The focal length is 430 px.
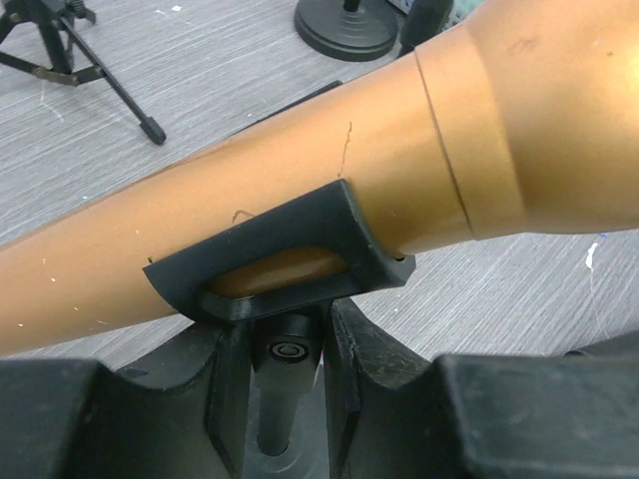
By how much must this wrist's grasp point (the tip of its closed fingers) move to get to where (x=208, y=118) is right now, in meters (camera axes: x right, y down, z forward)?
(-0.085, -0.124, 0.221)

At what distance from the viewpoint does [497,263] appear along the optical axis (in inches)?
13.82

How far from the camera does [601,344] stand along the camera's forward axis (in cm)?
30.4

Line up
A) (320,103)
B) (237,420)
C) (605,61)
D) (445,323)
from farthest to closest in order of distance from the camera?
(445,323) > (237,420) > (320,103) > (605,61)

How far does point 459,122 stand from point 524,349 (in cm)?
30.2

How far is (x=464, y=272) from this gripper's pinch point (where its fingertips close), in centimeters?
22.8

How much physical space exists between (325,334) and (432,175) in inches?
2.39

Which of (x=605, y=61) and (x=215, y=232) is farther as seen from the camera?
(x=215, y=232)

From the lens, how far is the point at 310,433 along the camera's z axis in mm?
237

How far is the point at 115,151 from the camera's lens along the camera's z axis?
1.095ft

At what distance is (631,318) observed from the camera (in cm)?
35.0

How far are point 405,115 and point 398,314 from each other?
0.26 m

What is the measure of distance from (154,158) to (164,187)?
27.8 cm

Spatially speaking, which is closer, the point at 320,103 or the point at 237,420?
the point at 320,103

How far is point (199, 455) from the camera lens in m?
0.06

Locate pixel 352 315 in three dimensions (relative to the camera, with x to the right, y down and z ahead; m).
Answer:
(0.009, 0.020, 0.112)

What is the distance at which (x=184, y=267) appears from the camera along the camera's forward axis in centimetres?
8.0

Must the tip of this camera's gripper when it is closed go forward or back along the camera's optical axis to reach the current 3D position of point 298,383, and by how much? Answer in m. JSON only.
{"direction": "back", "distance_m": 0.027}

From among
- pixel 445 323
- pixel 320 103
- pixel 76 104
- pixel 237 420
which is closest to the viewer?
pixel 320 103

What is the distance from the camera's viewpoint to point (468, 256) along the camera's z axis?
0.35 meters

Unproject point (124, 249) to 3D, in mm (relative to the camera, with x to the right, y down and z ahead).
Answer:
(-40, 2, 85)

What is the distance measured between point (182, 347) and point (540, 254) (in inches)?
13.67

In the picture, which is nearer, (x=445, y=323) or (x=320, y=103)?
(x=320, y=103)

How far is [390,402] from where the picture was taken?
0.04 metres

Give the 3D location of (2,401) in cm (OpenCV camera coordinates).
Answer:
(-2.4, 1.2, 3.0)

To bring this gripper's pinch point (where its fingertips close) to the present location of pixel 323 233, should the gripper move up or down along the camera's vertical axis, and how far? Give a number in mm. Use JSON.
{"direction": "up", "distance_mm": 20}

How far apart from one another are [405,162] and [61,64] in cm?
36.5
